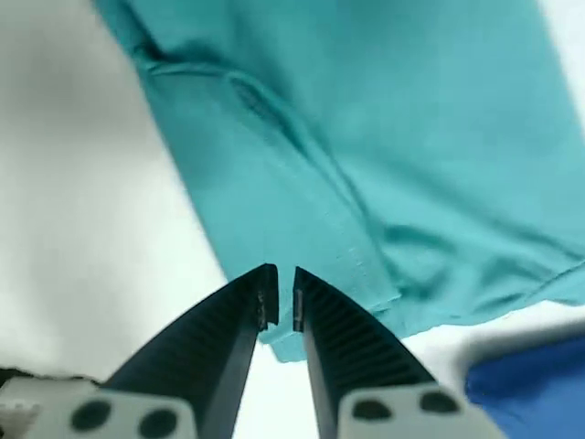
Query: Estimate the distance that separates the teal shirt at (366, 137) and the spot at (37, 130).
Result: 13.6 centimeters
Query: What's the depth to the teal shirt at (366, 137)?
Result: 16.3 centimeters
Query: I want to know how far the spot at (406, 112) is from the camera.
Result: 15.8 centimeters
